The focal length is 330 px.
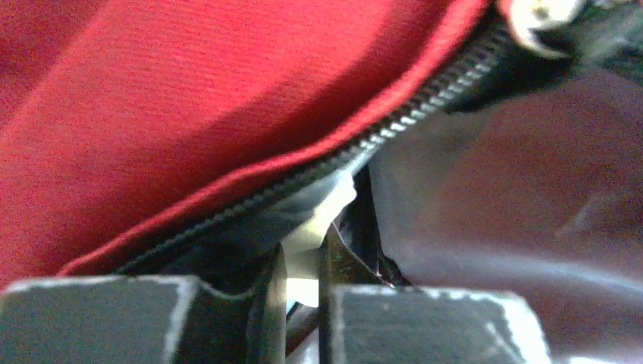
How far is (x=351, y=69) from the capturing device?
2.56 inches

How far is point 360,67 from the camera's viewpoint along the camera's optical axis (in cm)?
6.5

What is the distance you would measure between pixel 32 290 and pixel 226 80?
0.156 feet

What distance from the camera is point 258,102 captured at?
2.65 inches

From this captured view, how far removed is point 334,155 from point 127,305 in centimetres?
4.5

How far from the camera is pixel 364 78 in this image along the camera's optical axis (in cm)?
6.5

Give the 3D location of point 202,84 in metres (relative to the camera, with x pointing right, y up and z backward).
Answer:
(-0.024, 0.021, -0.067)

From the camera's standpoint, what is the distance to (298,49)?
0.064 m

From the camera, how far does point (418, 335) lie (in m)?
0.031

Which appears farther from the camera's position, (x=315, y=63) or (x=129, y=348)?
(x=315, y=63)

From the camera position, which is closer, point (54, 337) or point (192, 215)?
point (54, 337)

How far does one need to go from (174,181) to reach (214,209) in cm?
1.2

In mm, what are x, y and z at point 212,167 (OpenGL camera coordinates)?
(-24, 4, -73)

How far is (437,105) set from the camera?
61 mm

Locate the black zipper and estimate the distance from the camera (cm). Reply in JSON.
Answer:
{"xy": [341, 159], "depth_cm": 6.8}

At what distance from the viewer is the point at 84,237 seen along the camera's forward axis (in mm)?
80
